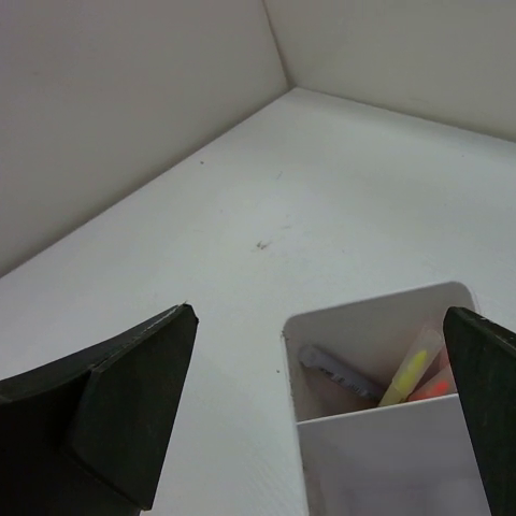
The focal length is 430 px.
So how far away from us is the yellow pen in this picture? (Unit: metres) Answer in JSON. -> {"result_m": 0.221}
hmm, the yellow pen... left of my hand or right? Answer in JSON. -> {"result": "right"}
